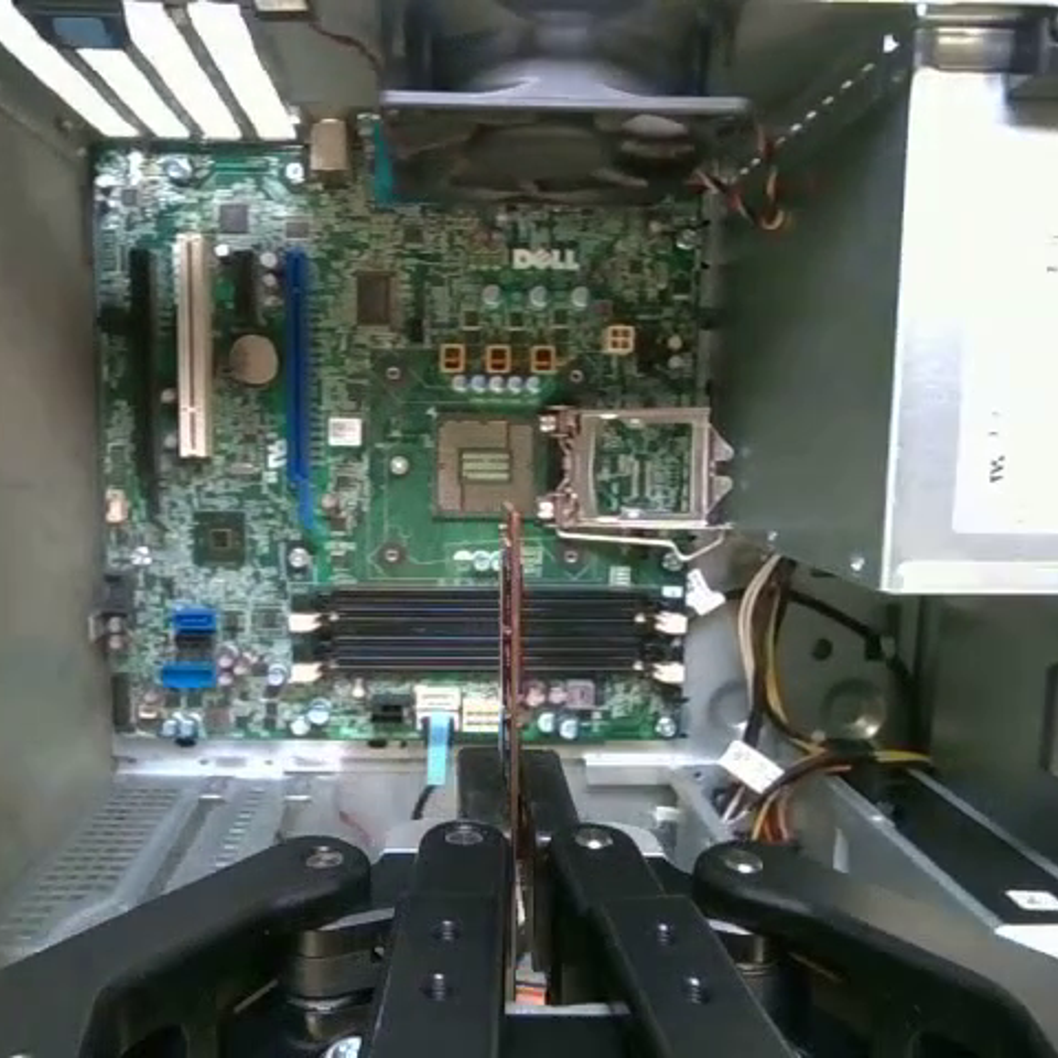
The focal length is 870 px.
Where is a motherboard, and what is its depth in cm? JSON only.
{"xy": [349, 373], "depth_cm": 35.8}
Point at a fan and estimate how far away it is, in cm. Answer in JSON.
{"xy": [541, 100], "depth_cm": 21.0}
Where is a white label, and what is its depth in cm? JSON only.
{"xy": [1050, 347], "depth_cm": 21.8}
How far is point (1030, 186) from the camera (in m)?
0.21
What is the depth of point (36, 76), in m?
0.28
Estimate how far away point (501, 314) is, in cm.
35.5
